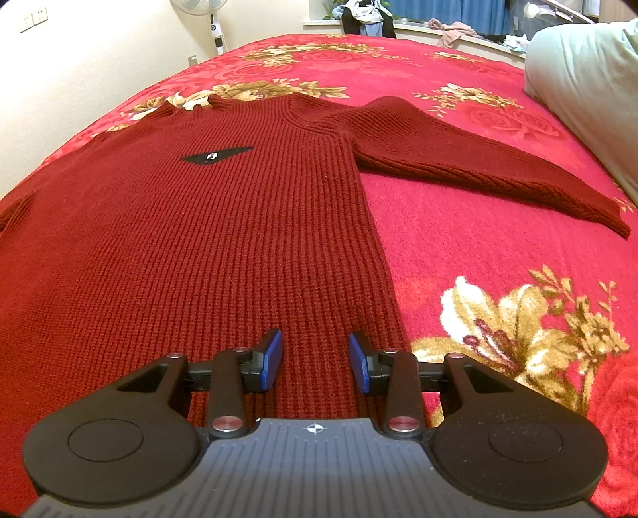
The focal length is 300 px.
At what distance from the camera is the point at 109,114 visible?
56.4 centimetres

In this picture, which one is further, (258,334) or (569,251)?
(569,251)

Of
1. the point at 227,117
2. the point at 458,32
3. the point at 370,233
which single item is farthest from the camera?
the point at 458,32

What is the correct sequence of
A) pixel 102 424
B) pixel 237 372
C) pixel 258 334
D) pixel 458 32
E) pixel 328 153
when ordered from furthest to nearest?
pixel 458 32 > pixel 328 153 > pixel 258 334 > pixel 237 372 > pixel 102 424

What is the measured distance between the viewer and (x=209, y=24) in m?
1.446

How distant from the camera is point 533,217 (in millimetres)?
244

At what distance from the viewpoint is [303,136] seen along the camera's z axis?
1.015 ft

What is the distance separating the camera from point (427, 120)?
33.8 centimetres

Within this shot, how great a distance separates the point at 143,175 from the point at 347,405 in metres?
0.320

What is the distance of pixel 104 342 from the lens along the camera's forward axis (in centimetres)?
14.4

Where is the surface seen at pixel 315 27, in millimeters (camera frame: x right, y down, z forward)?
(1, -1572, 1493)

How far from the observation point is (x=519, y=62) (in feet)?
3.699

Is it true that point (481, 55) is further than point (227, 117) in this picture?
Yes

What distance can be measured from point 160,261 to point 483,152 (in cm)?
35.9

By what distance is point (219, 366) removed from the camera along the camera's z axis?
84 millimetres

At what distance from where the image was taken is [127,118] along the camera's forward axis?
0.506m

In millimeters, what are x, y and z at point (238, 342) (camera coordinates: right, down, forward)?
(-41, 40, 153)

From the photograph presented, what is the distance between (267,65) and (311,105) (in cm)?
44.3

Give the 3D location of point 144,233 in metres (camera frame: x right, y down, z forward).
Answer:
(-0.146, -0.029, 0.225)

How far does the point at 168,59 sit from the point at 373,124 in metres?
1.964

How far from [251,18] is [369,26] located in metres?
0.813

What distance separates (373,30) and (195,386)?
1956 millimetres

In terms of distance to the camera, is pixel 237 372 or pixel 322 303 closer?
pixel 237 372
